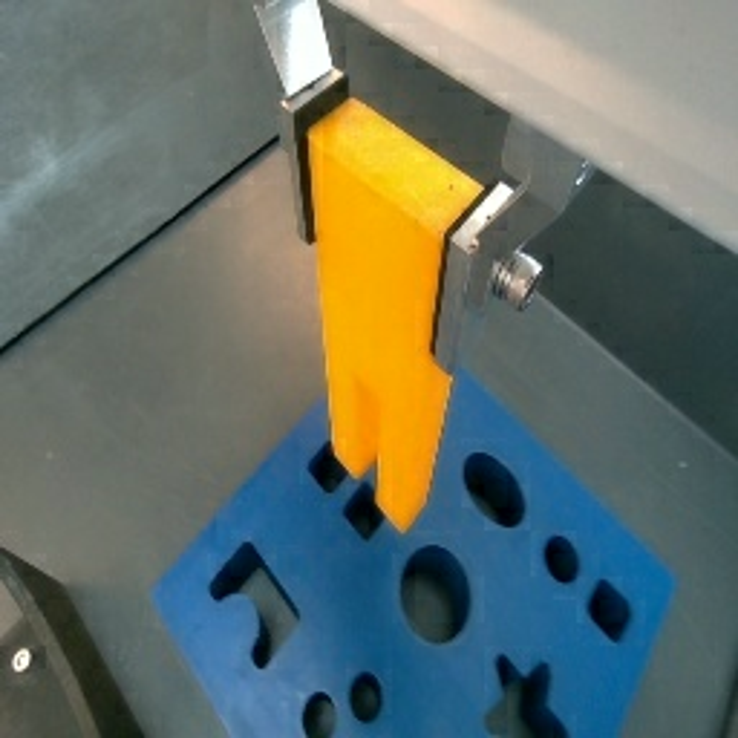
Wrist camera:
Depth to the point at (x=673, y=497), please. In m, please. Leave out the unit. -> 0.352
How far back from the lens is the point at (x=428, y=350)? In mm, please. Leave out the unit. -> 134
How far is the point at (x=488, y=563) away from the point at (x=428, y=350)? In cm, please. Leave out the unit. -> 17.9
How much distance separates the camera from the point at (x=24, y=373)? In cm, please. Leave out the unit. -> 37.1
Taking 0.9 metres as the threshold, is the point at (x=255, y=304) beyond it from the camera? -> nope
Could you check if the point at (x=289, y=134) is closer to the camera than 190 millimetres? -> yep
